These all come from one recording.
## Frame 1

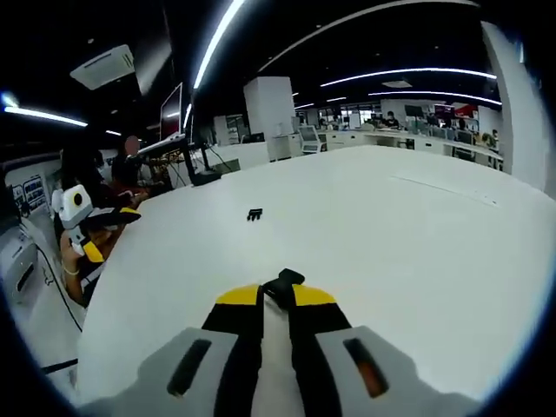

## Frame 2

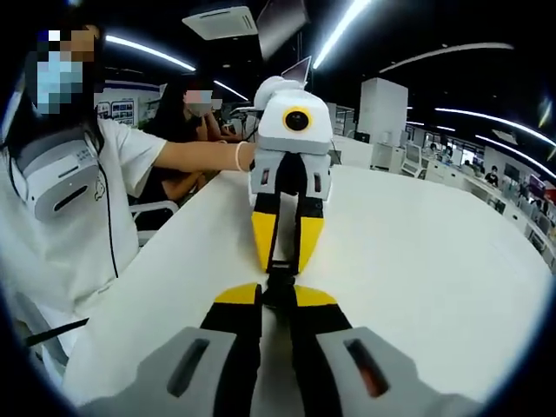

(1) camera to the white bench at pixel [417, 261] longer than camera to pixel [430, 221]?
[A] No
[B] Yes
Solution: [A]
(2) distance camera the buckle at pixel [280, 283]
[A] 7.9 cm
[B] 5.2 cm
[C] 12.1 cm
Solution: [C]
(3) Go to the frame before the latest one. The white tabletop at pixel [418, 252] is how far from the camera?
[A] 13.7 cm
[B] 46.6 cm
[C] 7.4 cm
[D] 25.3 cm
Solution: [A]
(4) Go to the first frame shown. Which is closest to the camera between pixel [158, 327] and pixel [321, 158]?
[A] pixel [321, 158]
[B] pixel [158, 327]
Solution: [B]
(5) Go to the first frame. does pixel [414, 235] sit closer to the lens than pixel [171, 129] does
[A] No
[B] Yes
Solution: [B]
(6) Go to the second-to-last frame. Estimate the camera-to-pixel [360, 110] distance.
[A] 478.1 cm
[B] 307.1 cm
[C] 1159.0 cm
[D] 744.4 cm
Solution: [A]
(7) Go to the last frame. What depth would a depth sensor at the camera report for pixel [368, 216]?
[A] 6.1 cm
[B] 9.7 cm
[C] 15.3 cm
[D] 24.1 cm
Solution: [D]
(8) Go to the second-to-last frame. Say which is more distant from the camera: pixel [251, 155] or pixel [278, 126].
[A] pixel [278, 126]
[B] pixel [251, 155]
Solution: [A]
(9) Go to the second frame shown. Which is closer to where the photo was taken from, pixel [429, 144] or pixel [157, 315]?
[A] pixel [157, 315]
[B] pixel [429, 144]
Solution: [A]
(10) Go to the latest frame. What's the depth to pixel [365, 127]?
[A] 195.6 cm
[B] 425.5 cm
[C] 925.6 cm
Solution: [B]
